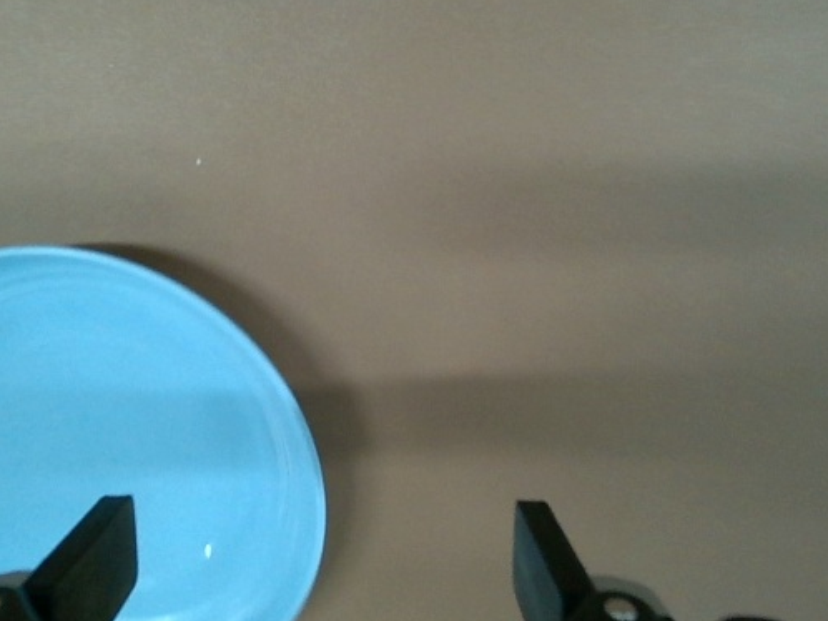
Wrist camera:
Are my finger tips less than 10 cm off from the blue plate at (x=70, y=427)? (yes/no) No.
